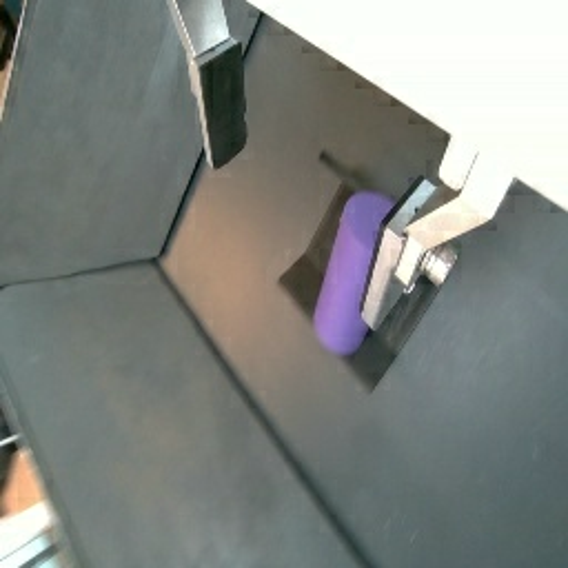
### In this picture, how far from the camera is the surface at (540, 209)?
The depth is 10.7 in.

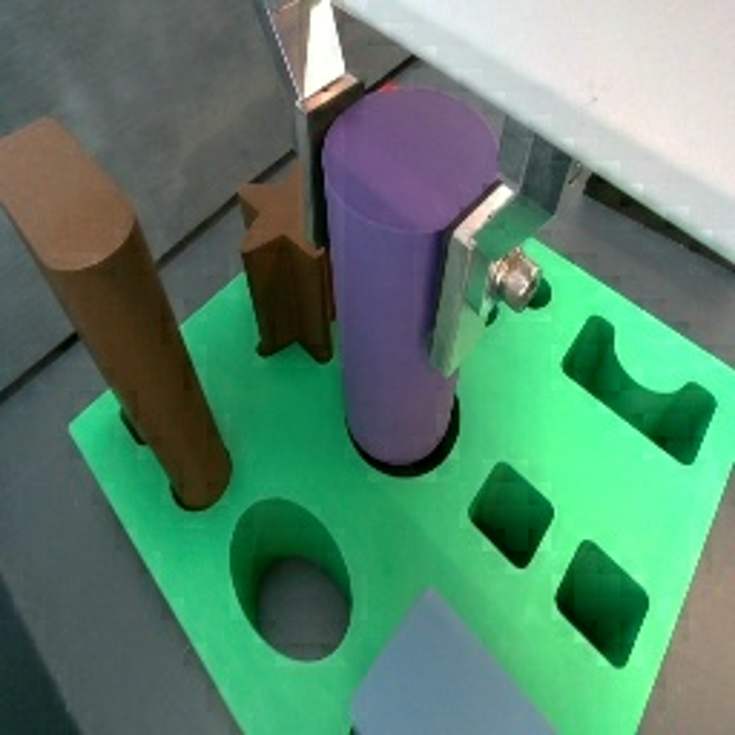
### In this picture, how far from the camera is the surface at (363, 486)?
The depth is 7.5 in.

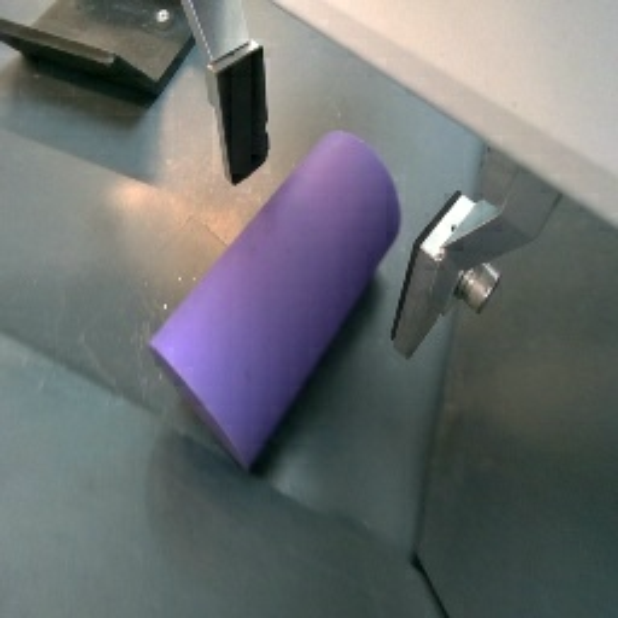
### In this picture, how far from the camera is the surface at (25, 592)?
The depth is 3.5 in.

